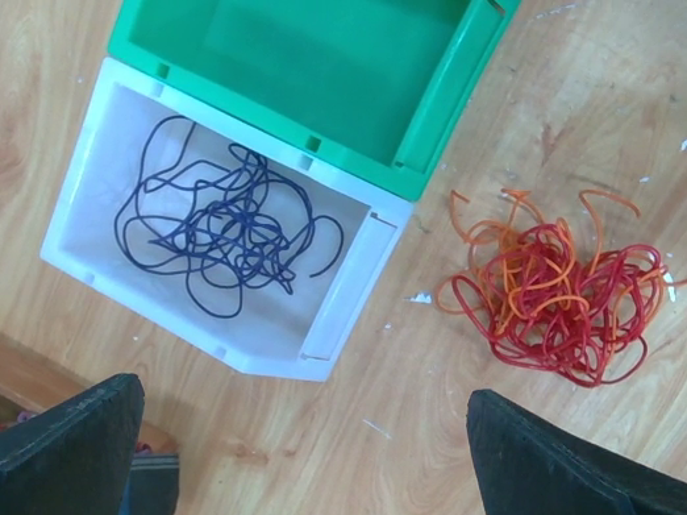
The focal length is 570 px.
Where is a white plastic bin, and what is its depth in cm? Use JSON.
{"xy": [280, 341], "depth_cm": 34.8}
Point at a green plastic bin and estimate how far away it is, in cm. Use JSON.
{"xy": [346, 73], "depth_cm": 34.5}
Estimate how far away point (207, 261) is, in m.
0.38
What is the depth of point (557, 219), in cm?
33.4
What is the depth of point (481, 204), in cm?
34.2
